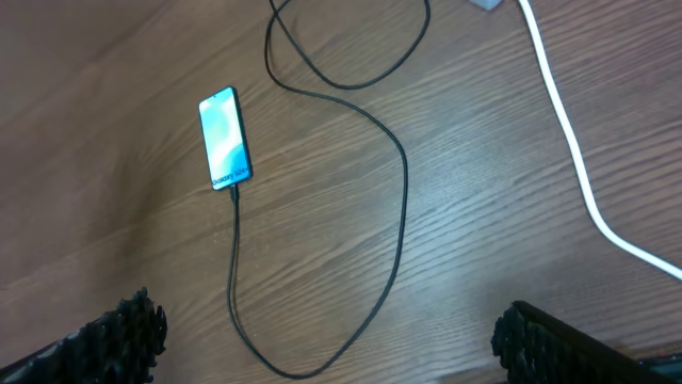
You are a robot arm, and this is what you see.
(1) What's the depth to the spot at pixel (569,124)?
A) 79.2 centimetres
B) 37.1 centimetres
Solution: B
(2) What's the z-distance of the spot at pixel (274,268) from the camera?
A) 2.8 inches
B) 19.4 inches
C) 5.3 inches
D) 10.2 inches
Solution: B
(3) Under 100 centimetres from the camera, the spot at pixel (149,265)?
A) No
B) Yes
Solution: B
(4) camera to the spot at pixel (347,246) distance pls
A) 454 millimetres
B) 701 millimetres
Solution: A
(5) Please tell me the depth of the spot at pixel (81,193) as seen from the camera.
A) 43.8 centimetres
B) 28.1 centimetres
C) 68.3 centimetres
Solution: C
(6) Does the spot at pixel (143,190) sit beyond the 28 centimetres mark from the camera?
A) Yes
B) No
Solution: A
